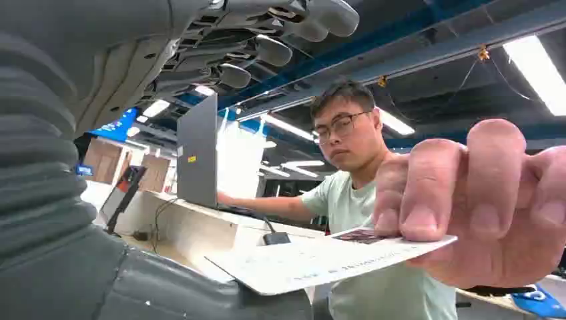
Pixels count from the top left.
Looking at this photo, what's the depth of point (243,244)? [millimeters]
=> 528 mm
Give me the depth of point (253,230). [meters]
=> 0.532 m
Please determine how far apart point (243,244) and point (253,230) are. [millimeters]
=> 31 mm
